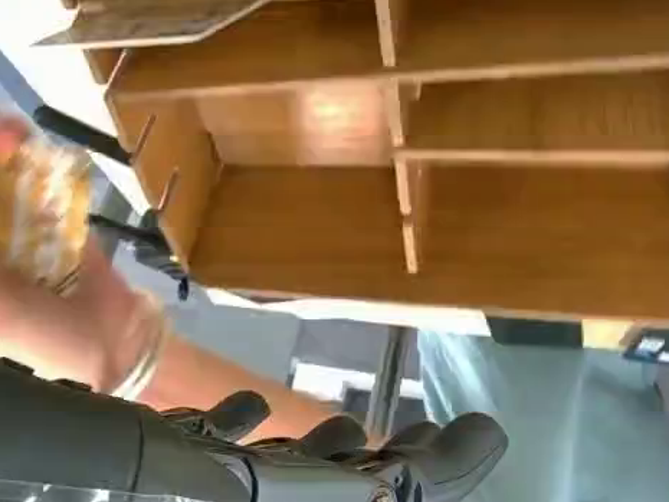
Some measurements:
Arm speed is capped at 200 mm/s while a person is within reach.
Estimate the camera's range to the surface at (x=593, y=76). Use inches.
7.7 inches
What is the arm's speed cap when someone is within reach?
The arm's speed is capped at 200 mm/s.
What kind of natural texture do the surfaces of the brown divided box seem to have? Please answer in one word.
Woodgrain
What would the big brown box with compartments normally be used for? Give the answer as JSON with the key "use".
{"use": "storing and sorting items"}
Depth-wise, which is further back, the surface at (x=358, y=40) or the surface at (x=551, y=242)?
The surface at (x=551, y=242)
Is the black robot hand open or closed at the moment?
The robot hand is open, with its fingers stretched out.
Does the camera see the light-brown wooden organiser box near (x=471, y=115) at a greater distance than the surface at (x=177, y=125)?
No
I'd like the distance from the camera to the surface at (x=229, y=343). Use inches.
46.0 inches
